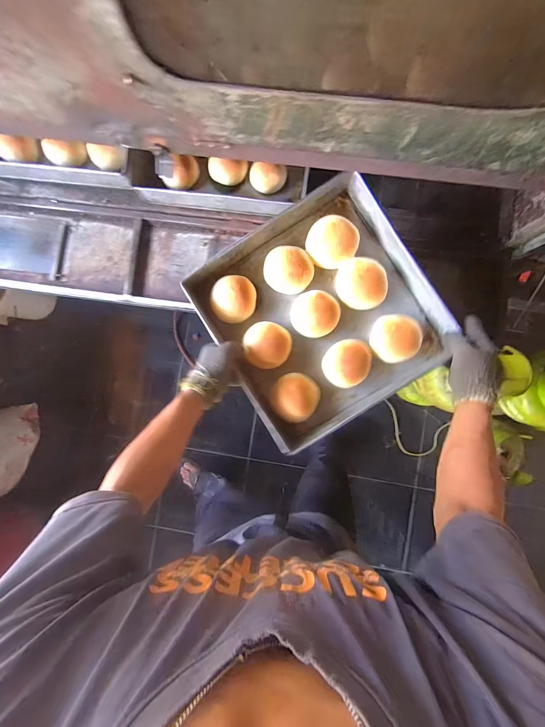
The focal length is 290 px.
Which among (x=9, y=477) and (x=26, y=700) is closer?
(x=26, y=700)

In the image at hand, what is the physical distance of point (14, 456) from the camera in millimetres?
1307

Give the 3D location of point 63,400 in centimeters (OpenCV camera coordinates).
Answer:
(-120.8, 21.7, 167.8)

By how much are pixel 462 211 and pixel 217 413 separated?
1180 millimetres

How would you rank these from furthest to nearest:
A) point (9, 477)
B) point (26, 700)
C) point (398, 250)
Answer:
point (9, 477) > point (398, 250) > point (26, 700)

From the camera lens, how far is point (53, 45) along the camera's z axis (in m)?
0.351

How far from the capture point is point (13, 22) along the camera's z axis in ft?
1.078

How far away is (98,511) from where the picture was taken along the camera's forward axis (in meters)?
0.323

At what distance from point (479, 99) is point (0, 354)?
2118 mm

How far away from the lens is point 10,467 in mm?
1291

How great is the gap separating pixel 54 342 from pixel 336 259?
66.89 inches

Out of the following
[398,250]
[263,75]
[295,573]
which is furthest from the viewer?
[398,250]

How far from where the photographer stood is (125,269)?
803mm

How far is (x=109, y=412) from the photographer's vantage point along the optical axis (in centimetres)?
177.3

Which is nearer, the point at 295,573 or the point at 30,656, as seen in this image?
the point at 30,656

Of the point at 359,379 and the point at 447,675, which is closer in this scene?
the point at 447,675

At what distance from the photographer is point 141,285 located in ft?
2.581

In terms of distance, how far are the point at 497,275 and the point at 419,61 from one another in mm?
584

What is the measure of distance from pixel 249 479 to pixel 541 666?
126.3 cm

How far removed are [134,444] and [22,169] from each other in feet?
2.654

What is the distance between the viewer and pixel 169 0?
29.0cm

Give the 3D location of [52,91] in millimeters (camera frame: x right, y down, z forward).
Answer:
(-309, -383, 408)

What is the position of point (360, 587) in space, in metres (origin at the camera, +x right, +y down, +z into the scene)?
(0.079, 0.201, 0.260)
